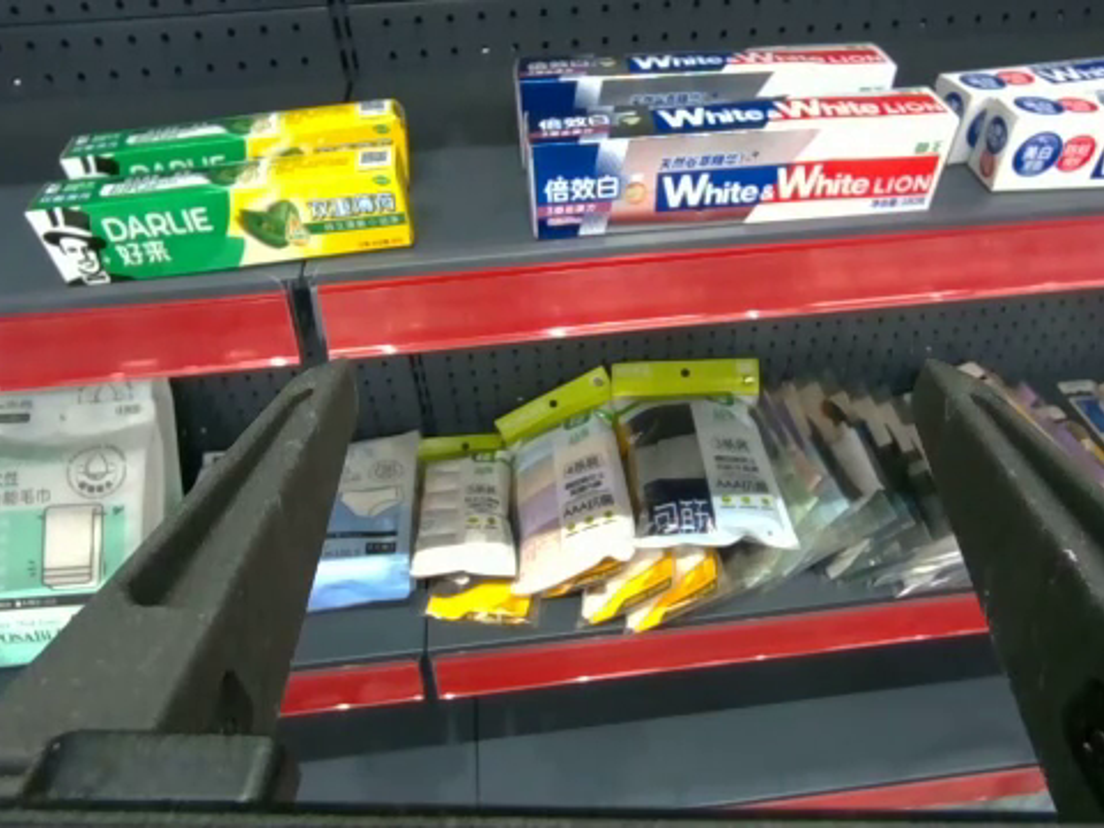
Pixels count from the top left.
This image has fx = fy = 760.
Range to the green boxes, in inches?
Answer:
Maybe 15.2 in.
How wide is the green boxes, so I know how far to open the claw, in inches?
Answer:
My estimate is 2.0 in.
longest dimension the green boxes
Use inches.
Answer:
About 7.3 in, I think.
